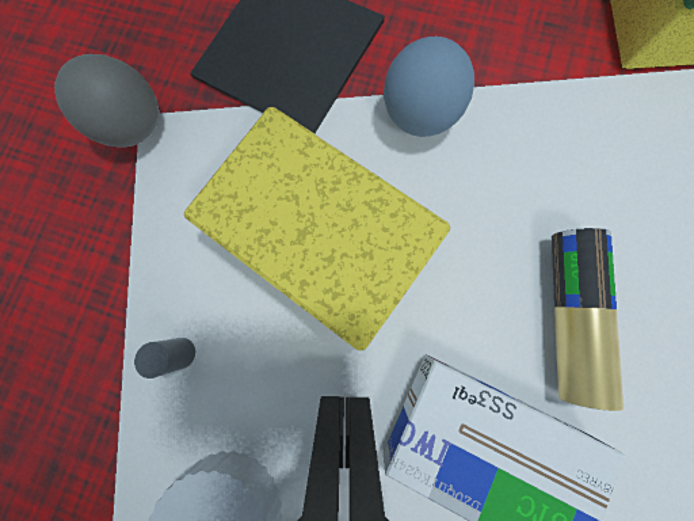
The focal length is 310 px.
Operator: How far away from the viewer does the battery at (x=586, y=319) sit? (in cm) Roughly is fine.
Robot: Around 12 centimetres.
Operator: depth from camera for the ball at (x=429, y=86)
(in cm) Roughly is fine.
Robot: Around 12 centimetres.
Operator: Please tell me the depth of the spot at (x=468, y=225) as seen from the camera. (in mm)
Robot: Around 151 millimetres.
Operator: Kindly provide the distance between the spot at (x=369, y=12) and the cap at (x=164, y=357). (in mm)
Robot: Around 198 millimetres.
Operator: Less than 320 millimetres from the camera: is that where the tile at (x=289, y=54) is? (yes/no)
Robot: Yes.
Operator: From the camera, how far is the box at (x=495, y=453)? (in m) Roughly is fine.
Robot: Around 0.12 metres.
